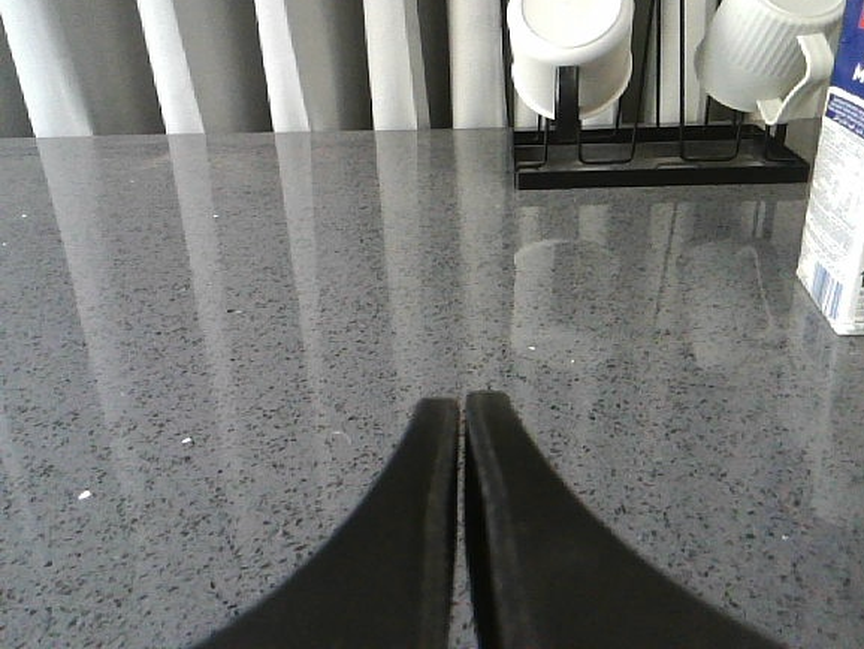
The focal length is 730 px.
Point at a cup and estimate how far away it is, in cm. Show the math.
Location: (570, 14)
Opposite edges: (510, 36), (630, 36)
Size in the image = 630 - 510 = 120 px
Real size ~ 8.1 cm
Distance from the camera = focal length * real size / size in the image = 730 * 8.1 / 120 = 49.3 cm
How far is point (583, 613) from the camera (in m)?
0.06
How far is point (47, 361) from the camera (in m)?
0.36
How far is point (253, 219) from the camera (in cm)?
53.6
